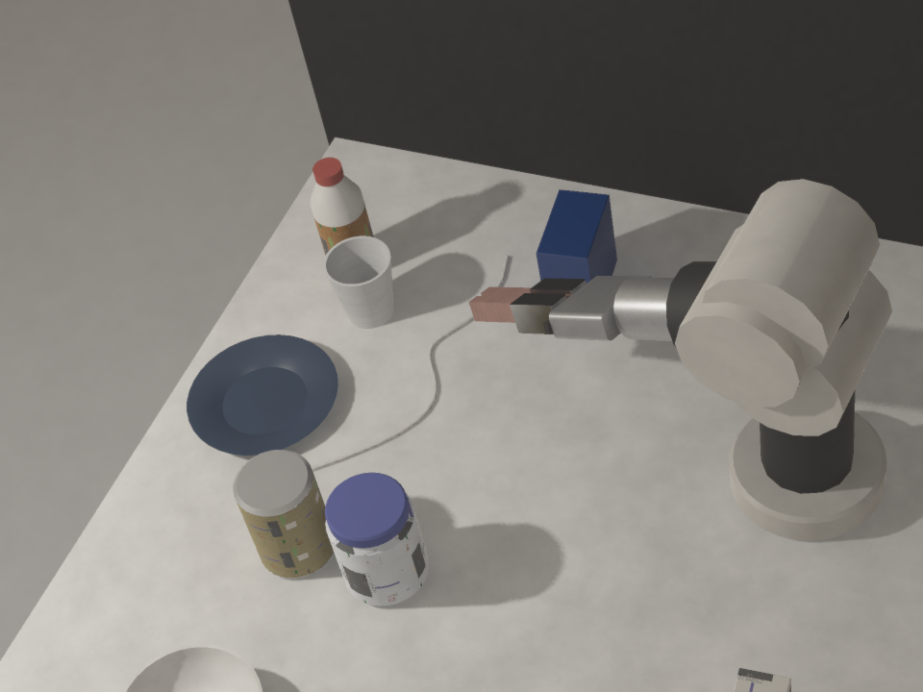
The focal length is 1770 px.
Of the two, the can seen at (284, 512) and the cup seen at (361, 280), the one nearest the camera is the can.
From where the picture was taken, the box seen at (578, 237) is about 5.7ft away.
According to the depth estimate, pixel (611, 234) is 6.0ft from the camera.
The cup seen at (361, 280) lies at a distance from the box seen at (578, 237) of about 0.8ft.
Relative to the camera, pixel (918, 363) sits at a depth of 5.6ft.
